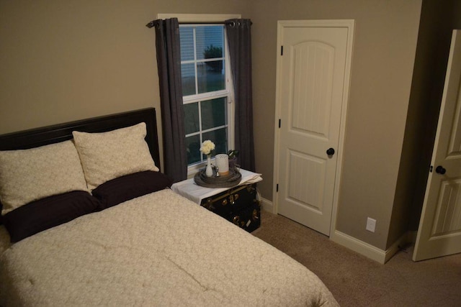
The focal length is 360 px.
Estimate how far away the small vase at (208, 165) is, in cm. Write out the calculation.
Opposite edges: (206, 155), (210, 177)
True size: about 20.2 cm
Apparent size = sqrt((210 - 206)^2 + (177 - 155)^2) = 22 px
Distance = focal length * true size / apparent size = 360 * 20.2 / 22 = 330.5 cm
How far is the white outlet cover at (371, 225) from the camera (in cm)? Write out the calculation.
Opposite edges: (371, 218), (369, 231)
True size: about 11.9 cm
Apparent size = sqrt((371 - 369)^2 + (231 - 218)^2) = 13 px
Distance = focal length * true size / apparent size = 360 * 11.9 / 13 = 329.5 cm
